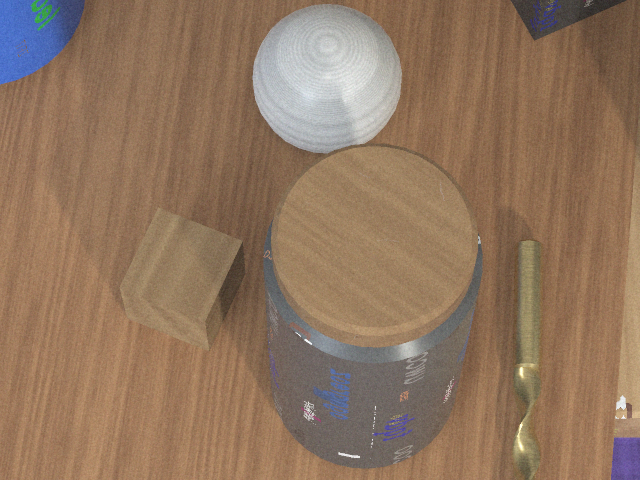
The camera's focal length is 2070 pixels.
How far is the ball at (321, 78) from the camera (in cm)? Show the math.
True span ~ 5.6 cm
Edge pixels: (255, 95), (399, 59)
Span in pixels = sqrt((399 - 255)**2 + (95 - 59)**2) = 148 px
Distance = focal length * true span / span in pixels = 2070 * 5.6 / 148 = 78.3 cm
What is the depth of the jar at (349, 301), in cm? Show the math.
True span ~ 6.8 cm
Edge pixels: (264, 283), (470, 327)
Span in pixels = sqrt((470 - 264)**2 + (327 - 283)**2) = 211 px
Distance = focal length * true span / span in pixels = 2070 * 6.8 / 211 = 66.7 cm
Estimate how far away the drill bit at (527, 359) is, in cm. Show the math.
True span ~ 1.0 cm
Edge pixels: (513, 359), (541, 359)
Span in pixels = 541 - 513 = 28 px
Distance = focal length * true span / span in pixels = 2070 * 1.0 / 28 = 73.9 cm
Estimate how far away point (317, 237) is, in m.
0.64
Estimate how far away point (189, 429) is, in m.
0.77
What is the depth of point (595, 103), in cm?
81.6
